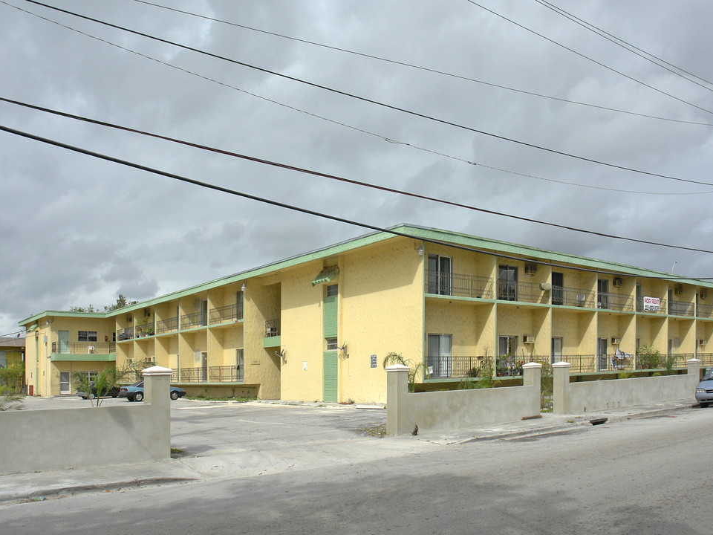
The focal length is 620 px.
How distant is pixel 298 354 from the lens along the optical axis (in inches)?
1263

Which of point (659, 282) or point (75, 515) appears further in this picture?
point (659, 282)

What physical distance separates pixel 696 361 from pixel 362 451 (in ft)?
68.9

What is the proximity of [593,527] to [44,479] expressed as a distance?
29.6 feet

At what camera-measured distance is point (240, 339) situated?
3796cm

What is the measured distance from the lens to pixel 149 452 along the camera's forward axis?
12598mm

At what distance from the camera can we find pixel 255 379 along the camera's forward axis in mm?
35321

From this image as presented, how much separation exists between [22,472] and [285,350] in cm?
2210

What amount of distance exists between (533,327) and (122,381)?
36562mm

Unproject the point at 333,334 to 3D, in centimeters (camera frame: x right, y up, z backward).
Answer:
(-110, -317, -2923)

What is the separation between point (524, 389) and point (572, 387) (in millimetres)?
2679

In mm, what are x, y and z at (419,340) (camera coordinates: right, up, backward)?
(2442, -2850, -24081)

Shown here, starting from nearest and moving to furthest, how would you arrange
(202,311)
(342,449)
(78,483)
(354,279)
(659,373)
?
(78,483) → (342,449) → (354,279) → (659,373) → (202,311)

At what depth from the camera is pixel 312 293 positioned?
31.2m

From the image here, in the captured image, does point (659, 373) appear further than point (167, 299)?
No

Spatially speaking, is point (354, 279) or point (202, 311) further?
point (202, 311)

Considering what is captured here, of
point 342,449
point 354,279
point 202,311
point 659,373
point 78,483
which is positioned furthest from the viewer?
point 202,311

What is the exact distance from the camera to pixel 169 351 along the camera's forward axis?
4727 cm

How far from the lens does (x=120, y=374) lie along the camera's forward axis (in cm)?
1929

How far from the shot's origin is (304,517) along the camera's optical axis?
7.83m

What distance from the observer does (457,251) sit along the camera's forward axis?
86.2 feet

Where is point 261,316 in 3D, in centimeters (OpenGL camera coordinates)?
(-553, -284, -3622)

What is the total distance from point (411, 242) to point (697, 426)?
472 inches
